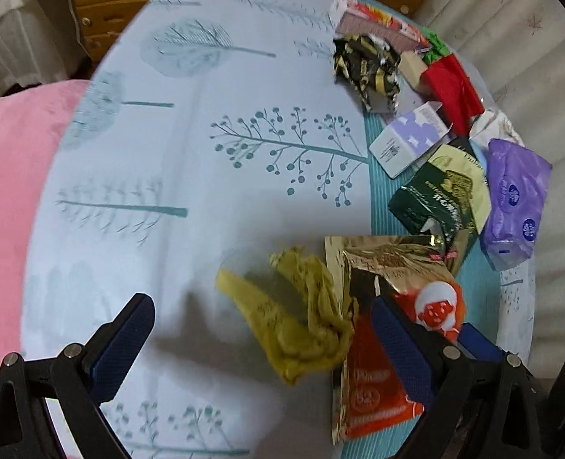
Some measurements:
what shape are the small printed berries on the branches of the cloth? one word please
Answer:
round
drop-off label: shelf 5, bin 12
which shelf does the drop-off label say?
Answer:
the label says shelf 5.
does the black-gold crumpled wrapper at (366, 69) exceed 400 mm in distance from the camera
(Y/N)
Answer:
N
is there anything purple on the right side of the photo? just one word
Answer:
yes
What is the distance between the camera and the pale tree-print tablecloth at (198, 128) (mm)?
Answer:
167 mm
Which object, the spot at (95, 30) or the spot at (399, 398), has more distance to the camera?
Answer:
the spot at (95, 30)
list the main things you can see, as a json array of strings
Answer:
["crumpled yellow item", "red and gold packet", "purple packet", "small lavender and white box", "green and gold wrapper", "black and gold wrapper", "red wrapper", "plant-print cloth", "black gripper fingers"]
